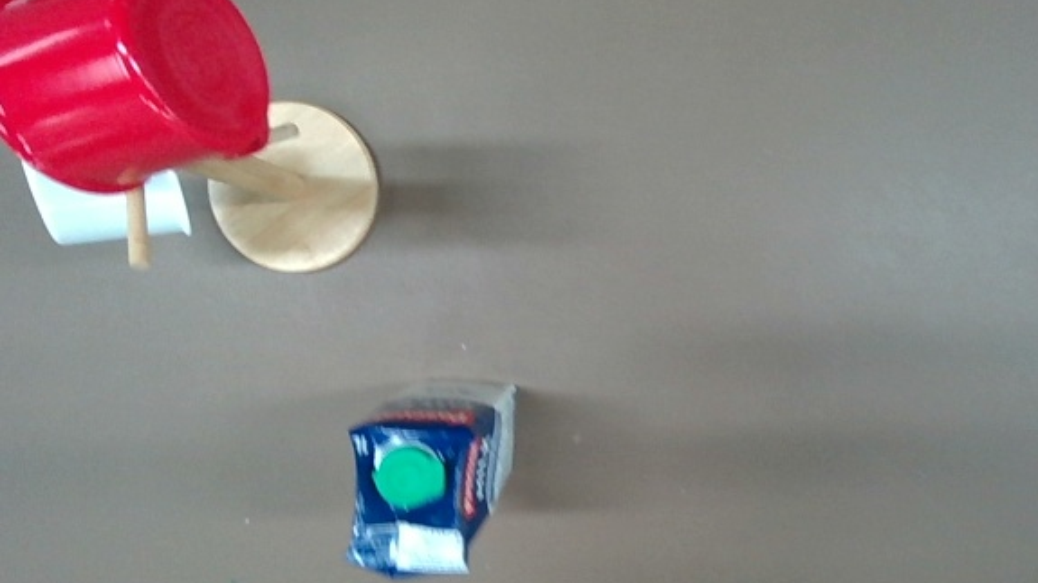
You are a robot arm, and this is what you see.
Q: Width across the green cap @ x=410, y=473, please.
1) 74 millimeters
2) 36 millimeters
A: 2)
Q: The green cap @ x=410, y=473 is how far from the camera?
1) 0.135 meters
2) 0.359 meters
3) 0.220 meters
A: 2)
